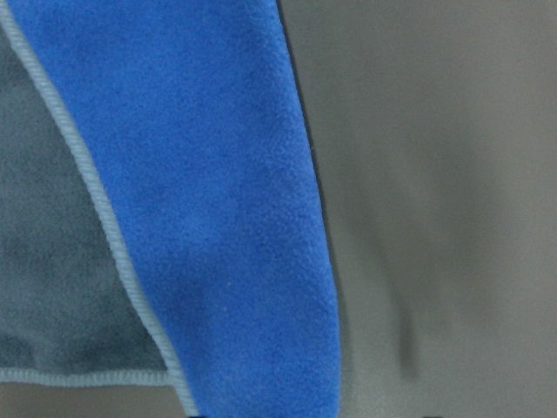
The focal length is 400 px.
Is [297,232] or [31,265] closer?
[297,232]

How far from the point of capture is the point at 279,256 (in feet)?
0.501

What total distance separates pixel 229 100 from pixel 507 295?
13.5 cm

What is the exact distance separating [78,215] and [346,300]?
0.118 metres

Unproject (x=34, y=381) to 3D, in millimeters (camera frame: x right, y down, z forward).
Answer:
(-110, 78, 179)

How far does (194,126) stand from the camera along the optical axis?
159mm

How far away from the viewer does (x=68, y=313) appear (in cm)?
17.2

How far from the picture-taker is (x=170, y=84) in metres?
0.159

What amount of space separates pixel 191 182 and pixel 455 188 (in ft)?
0.342

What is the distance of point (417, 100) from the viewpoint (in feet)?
0.513

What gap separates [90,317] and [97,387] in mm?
35

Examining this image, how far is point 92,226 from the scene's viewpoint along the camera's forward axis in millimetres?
170

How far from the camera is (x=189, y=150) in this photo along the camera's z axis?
0.160 metres

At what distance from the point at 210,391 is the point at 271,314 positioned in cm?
4.0

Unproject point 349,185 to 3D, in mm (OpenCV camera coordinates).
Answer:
(28, -9, 162)

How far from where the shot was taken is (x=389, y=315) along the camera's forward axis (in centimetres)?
16.6

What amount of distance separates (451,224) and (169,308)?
11.7 cm

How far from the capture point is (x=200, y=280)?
15.9cm

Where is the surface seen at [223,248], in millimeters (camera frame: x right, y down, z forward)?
(-22, 16, 156)
